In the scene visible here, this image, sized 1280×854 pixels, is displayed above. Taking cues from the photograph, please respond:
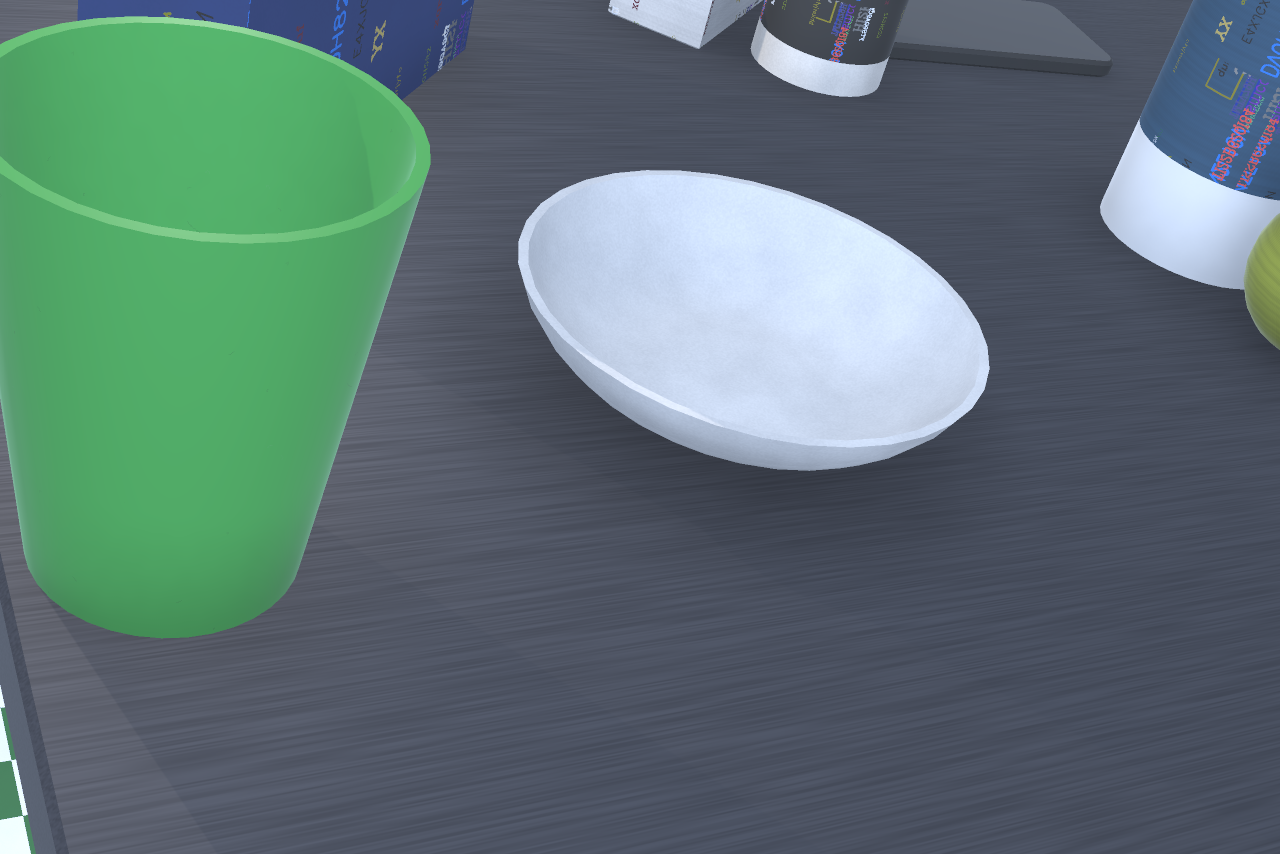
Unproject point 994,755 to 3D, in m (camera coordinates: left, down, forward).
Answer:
(-0.087, 0.080, 0.404)

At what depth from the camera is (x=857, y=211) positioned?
24.46 inches

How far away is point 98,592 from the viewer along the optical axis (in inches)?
14.22

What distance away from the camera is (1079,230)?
0.654 m

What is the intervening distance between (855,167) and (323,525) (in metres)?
0.317

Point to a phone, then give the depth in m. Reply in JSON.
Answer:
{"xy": [997, 37], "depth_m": 0.783}

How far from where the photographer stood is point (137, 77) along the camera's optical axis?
0.362 metres

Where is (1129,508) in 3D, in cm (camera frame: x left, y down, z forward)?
(-15.0, 2.5, 50.4)

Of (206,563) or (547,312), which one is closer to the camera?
(206,563)

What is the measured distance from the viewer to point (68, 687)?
0.353m

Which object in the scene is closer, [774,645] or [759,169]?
[774,645]

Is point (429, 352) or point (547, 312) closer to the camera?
point (547, 312)

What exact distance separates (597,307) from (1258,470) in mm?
224

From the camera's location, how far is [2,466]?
1.321ft

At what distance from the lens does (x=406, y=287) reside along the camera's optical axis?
19.99 inches

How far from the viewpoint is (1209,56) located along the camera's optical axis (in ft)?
1.995

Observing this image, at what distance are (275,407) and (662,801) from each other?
123 mm

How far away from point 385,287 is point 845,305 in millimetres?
229
